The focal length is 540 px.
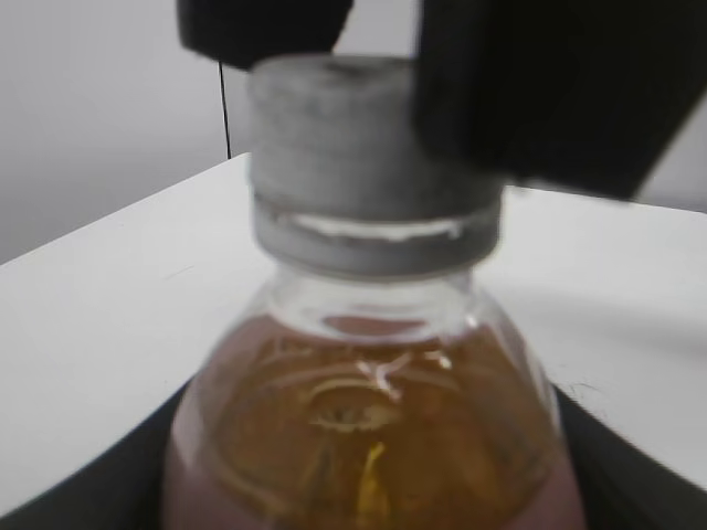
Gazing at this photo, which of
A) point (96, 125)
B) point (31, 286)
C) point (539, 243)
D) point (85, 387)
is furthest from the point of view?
point (96, 125)

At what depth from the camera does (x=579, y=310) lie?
40.1 centimetres

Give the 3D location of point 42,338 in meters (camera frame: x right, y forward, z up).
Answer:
(-0.204, 0.361, -0.060)

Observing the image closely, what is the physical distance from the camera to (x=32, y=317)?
0.382m

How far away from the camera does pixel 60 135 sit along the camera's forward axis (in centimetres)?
56.5

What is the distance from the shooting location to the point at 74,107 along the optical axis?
570 millimetres

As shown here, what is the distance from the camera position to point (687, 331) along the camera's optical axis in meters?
0.380

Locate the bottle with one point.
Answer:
(365, 421)

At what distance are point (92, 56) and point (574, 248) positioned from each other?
1.700 feet

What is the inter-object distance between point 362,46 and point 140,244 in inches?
13.49

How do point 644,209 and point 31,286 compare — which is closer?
point 31,286

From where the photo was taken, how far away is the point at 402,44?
620mm

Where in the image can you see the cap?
(354,165)

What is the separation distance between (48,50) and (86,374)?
1.187 feet

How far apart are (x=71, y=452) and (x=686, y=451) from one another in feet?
1.036

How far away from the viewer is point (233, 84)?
71.9cm

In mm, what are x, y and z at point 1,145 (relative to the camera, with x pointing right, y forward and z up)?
(-332, 518, 96)

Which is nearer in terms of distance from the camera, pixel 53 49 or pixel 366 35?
pixel 53 49

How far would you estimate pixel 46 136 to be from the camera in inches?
21.75
